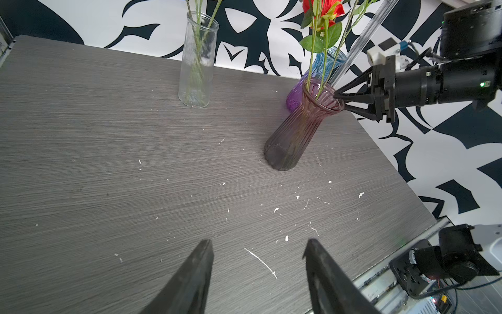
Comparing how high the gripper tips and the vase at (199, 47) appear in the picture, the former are lower.
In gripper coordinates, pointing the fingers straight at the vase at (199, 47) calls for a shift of 128 millimeters left and 105 millimeters up.
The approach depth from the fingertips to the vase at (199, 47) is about 402 millimeters.
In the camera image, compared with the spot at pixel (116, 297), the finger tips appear higher.
